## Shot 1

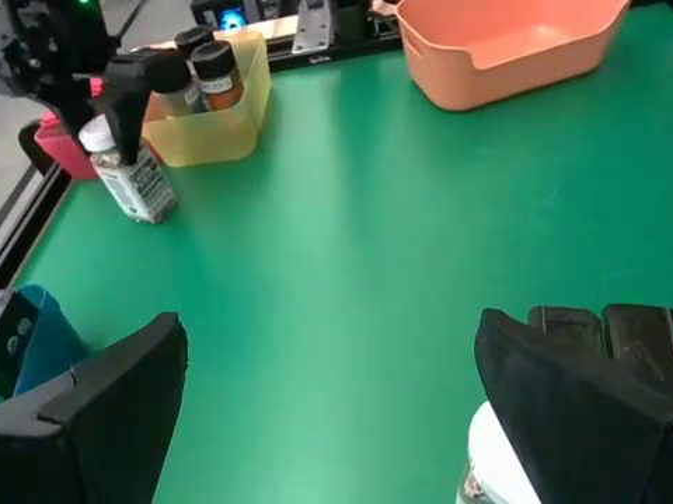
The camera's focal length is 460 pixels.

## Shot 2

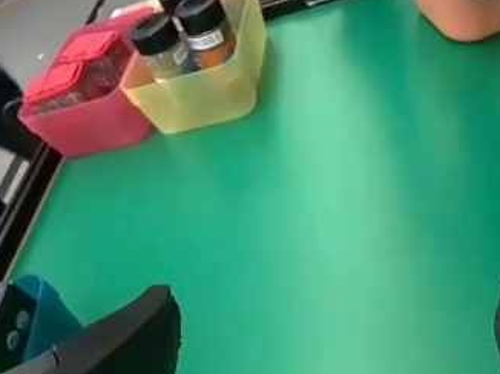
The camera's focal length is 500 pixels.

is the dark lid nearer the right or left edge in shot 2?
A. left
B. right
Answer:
A.
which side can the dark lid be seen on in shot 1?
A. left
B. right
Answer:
A.
